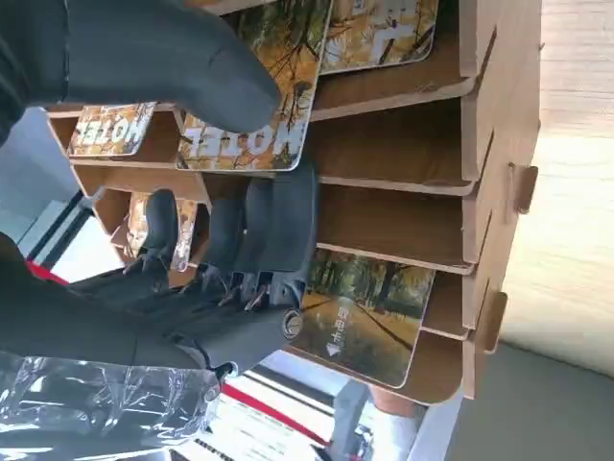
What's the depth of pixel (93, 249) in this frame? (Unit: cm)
300.4 cm.
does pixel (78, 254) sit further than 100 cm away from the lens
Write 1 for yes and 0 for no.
1
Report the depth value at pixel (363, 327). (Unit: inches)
6.1 in.
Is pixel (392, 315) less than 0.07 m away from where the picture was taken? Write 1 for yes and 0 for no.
0
